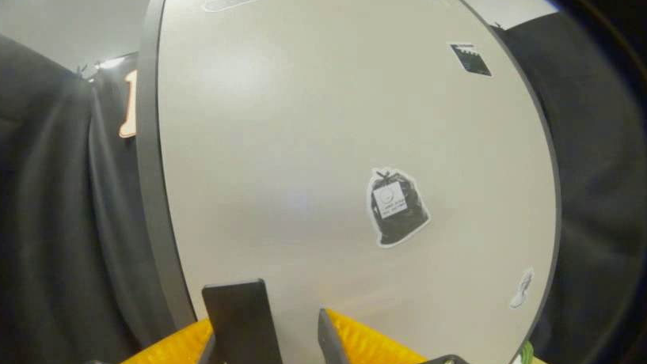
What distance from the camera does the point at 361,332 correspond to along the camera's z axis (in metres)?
0.106

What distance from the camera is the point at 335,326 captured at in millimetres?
112

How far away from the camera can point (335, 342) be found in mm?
95

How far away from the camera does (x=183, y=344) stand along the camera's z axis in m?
0.081

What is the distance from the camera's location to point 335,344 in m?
0.093

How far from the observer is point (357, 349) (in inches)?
3.49

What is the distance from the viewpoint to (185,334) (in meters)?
0.089

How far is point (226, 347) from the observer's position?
0.097m

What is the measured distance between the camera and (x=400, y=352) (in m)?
0.084
